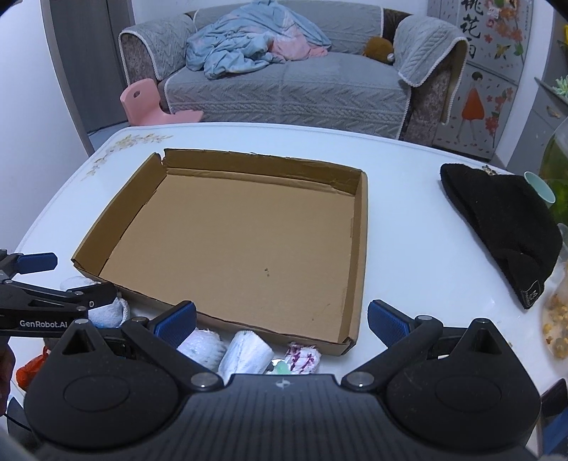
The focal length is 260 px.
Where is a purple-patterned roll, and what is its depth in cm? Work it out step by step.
Pixel: (304, 356)
Endpoints: (284, 357), (319, 362)
Span in the image = sqrt((319 - 284)^2 + (362 - 357)^2) = 35 px
Physical span: about 2.9 cm
Depth = focal length * physical span / span in the image = 260 * 2.9 / 35 = 21.5 cm
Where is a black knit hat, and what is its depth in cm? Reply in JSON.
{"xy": [504, 227], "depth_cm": 26.5}
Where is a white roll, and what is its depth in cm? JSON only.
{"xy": [245, 351], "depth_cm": 19.6}
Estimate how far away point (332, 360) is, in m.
0.231
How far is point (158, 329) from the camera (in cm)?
8.9
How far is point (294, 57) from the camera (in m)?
1.109
